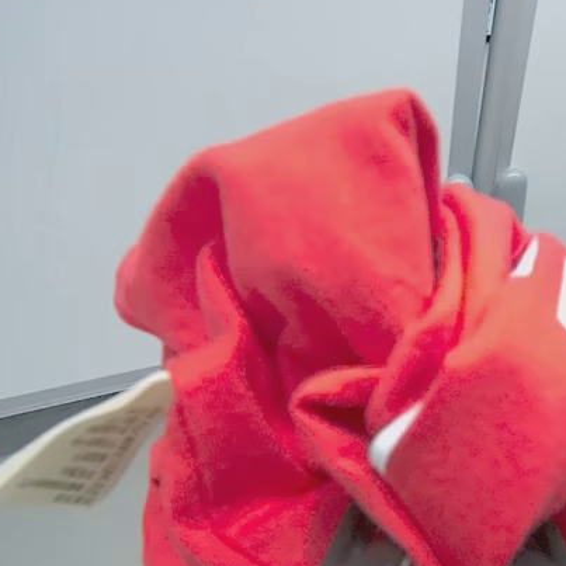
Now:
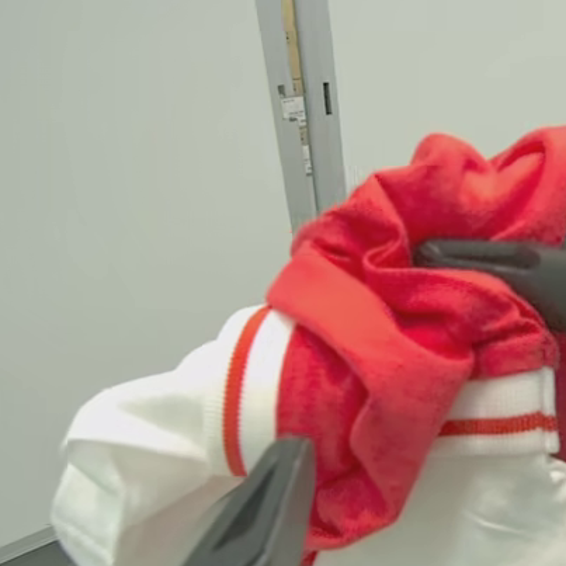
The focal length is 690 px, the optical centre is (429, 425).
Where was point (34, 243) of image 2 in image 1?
[154, 11]
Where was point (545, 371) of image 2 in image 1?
moved
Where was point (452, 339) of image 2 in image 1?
moved
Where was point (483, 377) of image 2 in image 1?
moved
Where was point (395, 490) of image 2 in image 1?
moved
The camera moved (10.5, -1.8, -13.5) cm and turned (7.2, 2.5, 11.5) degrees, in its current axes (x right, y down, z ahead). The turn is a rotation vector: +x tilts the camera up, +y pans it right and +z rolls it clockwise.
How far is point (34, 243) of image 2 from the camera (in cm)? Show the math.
Same point in image 1: (154, 11)
Lens distortion: too large to triangulate
Depth by eye ≈ 65.6 cm
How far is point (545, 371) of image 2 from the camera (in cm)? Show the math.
Same point in image 1: it moved, so can't triangulate
Depth by eye ≈ 13.8 cm
